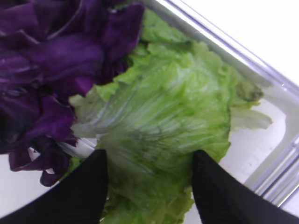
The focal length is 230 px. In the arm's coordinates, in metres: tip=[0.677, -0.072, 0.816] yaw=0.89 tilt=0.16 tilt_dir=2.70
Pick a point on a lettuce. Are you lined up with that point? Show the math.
Lettuce: at (173, 116)
Where the gripper would land: (150, 168)
Error right in the image: about 0.012 m
Error up in the image: about 0.028 m
Image right, in the arm's axes = (cos(yaw), sin(yaw)) = (cos(0.89), sin(0.89)) = (0.629, 0.777)
Image up, in the arm's axes = (-sin(yaw), cos(yaw)) = (-0.777, 0.629)
Move = error right * image right + error up * image up = 0.012 * (0.629, 0.777) + 0.028 * (-0.777, 0.629) = (-0.014, 0.027) m
Target = tip + move = (0.677, -0.072) + (-0.014, 0.027) = (0.663, -0.045) m
Distance to move = sqrt((-0.014)^2 + 0.027^2) = 0.030 m
Lined up (within 0.02 m)? 0.030 >= 0.02, so no
